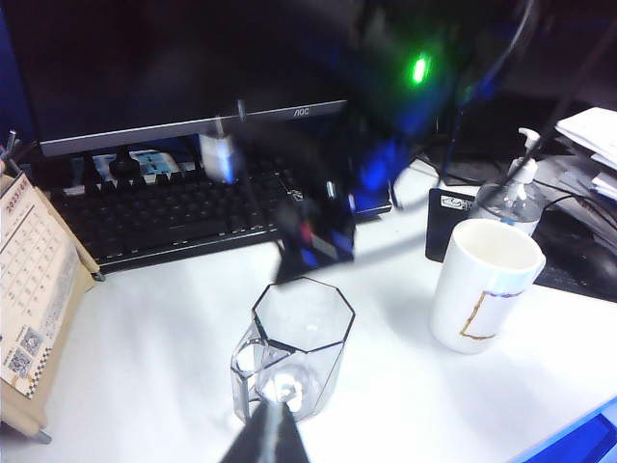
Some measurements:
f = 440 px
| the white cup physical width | 76mm. |
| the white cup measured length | 140mm. |
